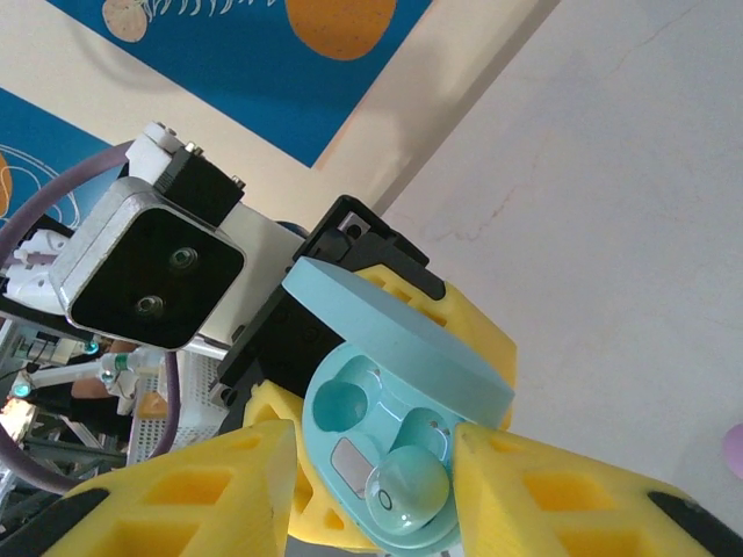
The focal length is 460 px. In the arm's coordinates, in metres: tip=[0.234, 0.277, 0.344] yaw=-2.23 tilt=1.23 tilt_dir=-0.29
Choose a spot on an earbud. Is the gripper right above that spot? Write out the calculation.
Earbud: pixel (409, 484)
Spot straight below the gripper: (389, 445)
Error right in the image ≈ 0.007 m
Error up in the image ≈ -0.009 m
Image right, in the arm's axes = (cos(yaw), sin(yaw)) = (cos(-2.23), sin(-2.23)) = (-0.612, -0.790)
Image up, in the arm's axes = (-sin(yaw), cos(yaw)) = (0.790, -0.612)
Move = error right * image right + error up * image up = 0.007 * (-0.612, -0.790) + (-0.009) * (0.790, -0.612) = (-0.011, 0.000) m
New position = tip + move = (0.234, 0.277) + (-0.011, 0.000) = (0.223, 0.277) m
Distance to move = sqrt((-0.011)^2 + 0.000^2) = 0.011 m
Lined up (within 0.02 m)? 0.011 < 0.02, so yes
